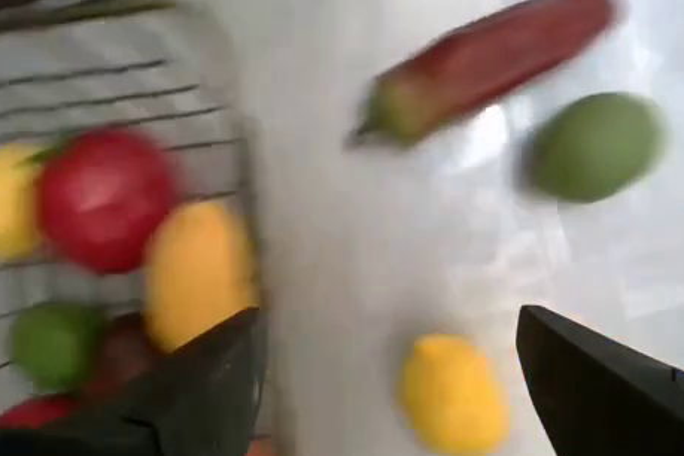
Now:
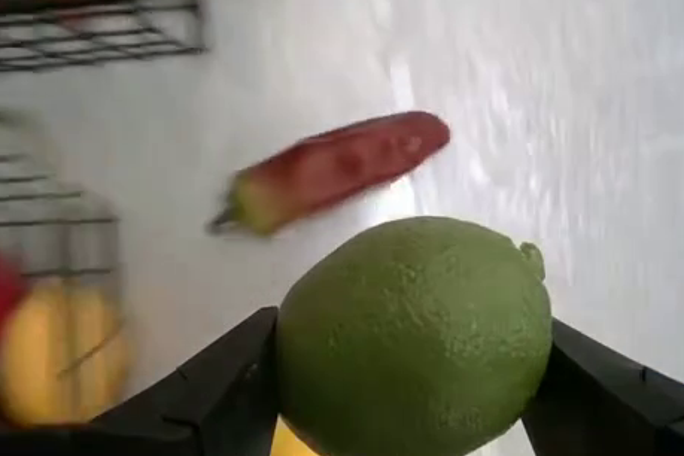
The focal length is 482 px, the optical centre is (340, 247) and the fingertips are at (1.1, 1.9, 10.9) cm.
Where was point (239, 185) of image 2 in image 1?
[382, 89]
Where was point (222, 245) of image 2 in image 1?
[361, 160]
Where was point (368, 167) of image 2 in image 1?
[526, 54]
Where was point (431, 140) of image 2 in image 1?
[596, 17]
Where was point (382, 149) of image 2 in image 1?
[541, 32]
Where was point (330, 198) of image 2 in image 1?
[483, 95]
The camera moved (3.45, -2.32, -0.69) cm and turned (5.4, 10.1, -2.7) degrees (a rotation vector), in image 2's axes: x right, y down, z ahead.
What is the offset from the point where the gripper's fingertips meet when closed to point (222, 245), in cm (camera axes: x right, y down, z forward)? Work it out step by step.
Match in image 1: (361, 160)
Lens distortion: small
With the camera's turn undone = (361, 160) rotated by (-5.4, -10.1, 2.7) degrees = (279, 205)
Parallax in x = 279 - 222 = 57 px
Pixels from centre = 279 - 340 = -61 px
Depth = (focal length · move right - pixels from centre · move ahead) / parallax = (482 · 3.45 - (-61) · (-0.69)) / 57 = (1662.9 - 42.09) / 57 = 1620.81 / 57 = 28.4 cm
Right of the camera = (x - centre x) · depth / focal length = (222 - 340) · 28.4 / 482 = -7.0 cm
Down from the camera = (y - centre y) · depth / focal length = (245 - 247) · 28.4 / 482 = -0.1 cm
Offset = (right, down, depth) - fingertips = (-7.0, -0.1, 28.4) - (1.1, 1.9, 10.9) = (-8.1, -2.0, 17.5) cm
Between the fingers? no
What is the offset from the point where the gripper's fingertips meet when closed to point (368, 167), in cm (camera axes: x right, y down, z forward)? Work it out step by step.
Match in image 1: (526, 54)
Lens distortion: small
With the camera's turn undone = (526, 54) rotated by (-5.4, -10.1, 2.7) degrees = (437, 119)
Parallax in x = 437 - 368 = 69 px
Pixels from centre = 437 - 340 = 97 px
Depth = (focal length · move right - pixels from centre · move ahead) / parallax = (482 · 3.45 - 97 · (-0.69)) / 69 = (1662.9 - (-66.93)) / 69 = 1729.83 / 69 = 25.1 cm
Right of the camera = (x - centre x) · depth / focal length = (368 - 340) · 25.1 / 482 = 1.5 cm
Down from the camera = (y - centre y) · depth / focal length = (167 - 247) · 25.1 / 482 = -4.2 cm
Offset = (right, down, depth) - fingertips = (1.5, -4.2, 25.1) - (1.1, 1.9, 10.9) = (0.4, -6.1, 14.2) cm
Between the fingers? no
